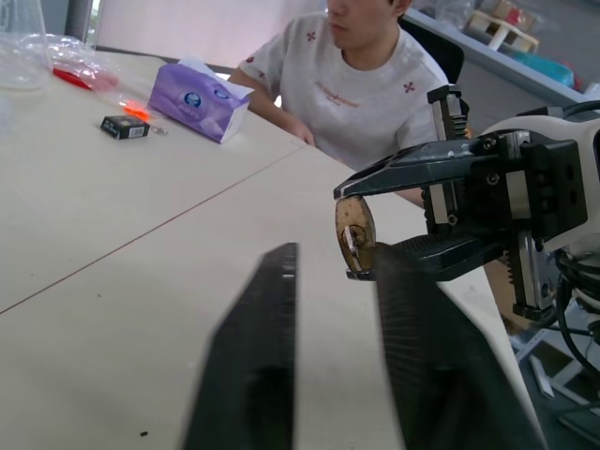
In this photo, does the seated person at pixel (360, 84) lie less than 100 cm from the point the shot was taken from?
yep
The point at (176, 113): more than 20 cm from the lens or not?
yep
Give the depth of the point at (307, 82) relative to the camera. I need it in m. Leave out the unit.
0.902
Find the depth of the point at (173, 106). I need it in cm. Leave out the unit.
51.9
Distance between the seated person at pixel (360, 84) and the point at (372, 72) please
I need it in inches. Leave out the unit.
1.5
